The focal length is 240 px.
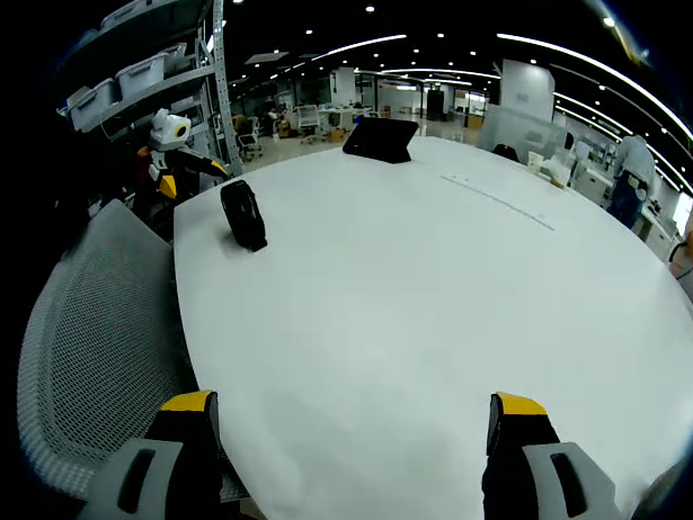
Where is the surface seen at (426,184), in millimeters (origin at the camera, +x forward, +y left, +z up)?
(478, -171, 167)

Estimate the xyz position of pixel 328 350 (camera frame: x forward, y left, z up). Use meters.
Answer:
(0.192, 0.016, -0.077)

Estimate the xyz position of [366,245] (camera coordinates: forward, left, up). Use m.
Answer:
(0.305, -0.026, 0.018)

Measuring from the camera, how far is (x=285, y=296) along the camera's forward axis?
0.800ft

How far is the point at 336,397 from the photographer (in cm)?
15.8

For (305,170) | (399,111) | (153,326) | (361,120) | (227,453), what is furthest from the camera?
(399,111)

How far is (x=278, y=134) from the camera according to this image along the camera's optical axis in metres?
4.17

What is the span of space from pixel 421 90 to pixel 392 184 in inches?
239.78

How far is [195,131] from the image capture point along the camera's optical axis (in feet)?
2.86

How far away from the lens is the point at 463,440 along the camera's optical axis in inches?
4.75

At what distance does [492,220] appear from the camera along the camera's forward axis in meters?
0.36

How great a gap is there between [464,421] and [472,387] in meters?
0.03

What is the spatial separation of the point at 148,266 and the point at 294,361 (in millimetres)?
294

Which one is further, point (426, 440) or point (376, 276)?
point (376, 276)

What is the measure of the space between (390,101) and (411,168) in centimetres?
572.6

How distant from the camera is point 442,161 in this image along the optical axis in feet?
2.09

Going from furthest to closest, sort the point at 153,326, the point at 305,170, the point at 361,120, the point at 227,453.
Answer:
the point at 361,120
the point at 305,170
the point at 153,326
the point at 227,453

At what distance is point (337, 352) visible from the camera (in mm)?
190

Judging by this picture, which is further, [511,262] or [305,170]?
[305,170]

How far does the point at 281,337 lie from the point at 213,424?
131mm

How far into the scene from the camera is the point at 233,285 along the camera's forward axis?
0.862 ft

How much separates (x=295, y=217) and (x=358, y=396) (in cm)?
29.1

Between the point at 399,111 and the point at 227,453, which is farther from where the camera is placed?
the point at 399,111
